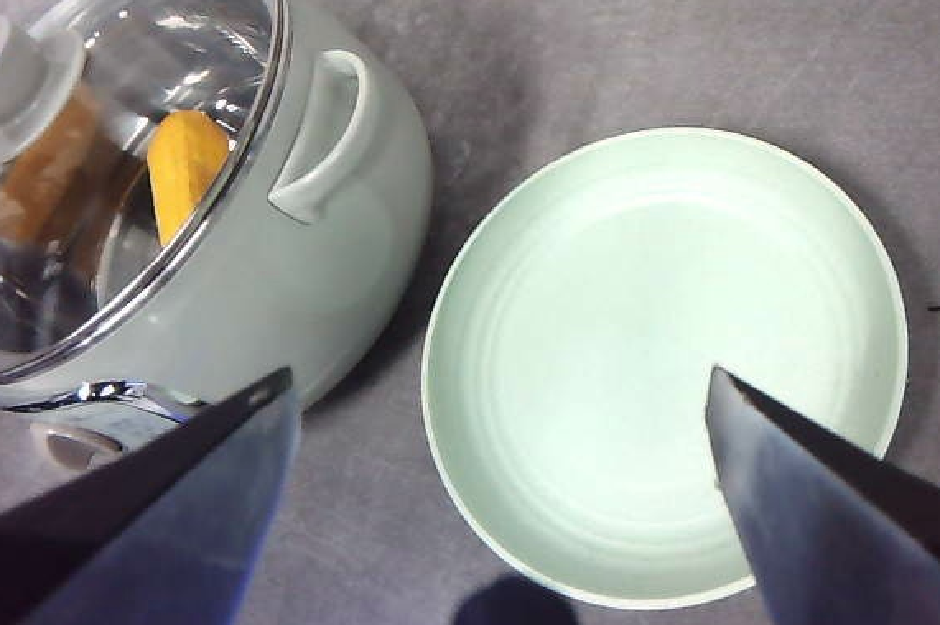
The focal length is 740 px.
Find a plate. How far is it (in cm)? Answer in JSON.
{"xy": [664, 254], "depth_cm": 33.5}
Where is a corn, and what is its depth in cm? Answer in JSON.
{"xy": [188, 145], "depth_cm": 40.1}
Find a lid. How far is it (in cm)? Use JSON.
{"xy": [173, 30], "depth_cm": 40.1}
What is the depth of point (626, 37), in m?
0.41
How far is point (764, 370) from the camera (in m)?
0.29
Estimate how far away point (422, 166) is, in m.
0.38
